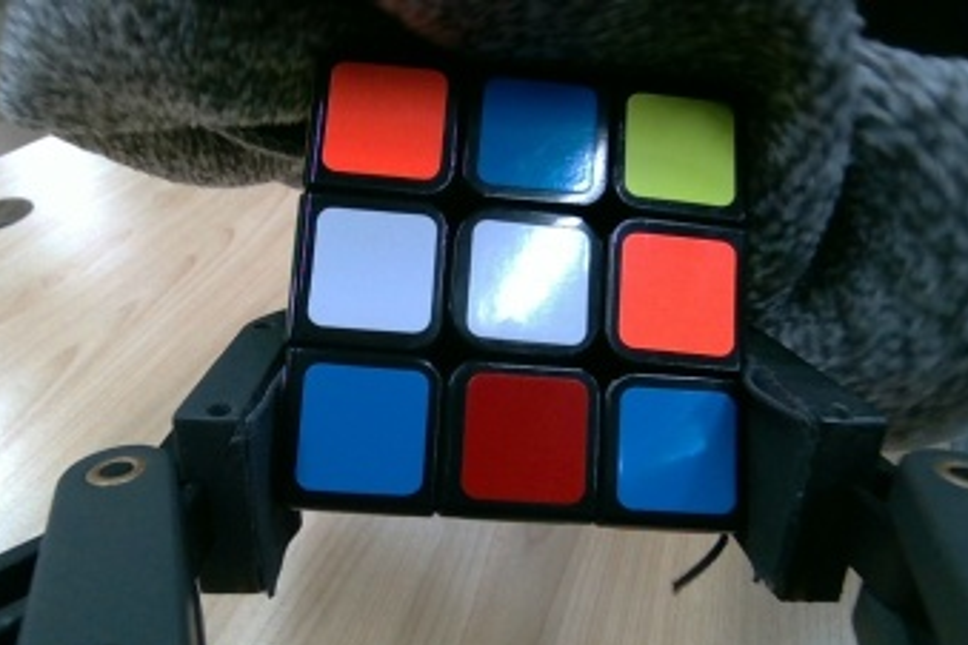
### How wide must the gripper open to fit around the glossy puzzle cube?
roughly 6 centimetres

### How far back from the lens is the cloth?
roughly 11 centimetres

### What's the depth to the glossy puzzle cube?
roughly 9 centimetres

